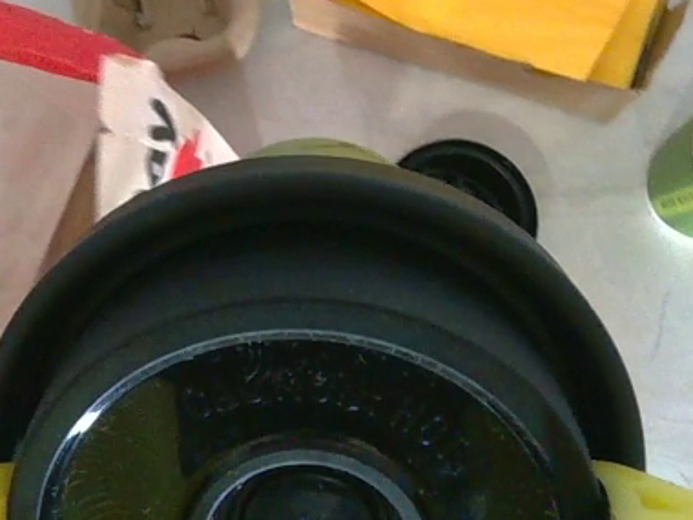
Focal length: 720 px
The distance between the camera and the takeout coffee at x=298, y=402 comes out to 81 millimetres.
From where the picture was taken, point x=252, y=128 is about 450 millimetres away.
The z-distance from the camera to point x=296, y=447 is 80 millimetres.
From the lens, point x=44, y=6 is about 459 millimetres away.
Seen from the camera, point x=17, y=418 lies at a depth of 97 millimetres.
The range from the camera to point x=449, y=62 is 428 millimetres.
The depth of point x=668, y=10 is 414 millimetres.
The distance between the camera and point x=422, y=90 comes out to 449 millimetres.
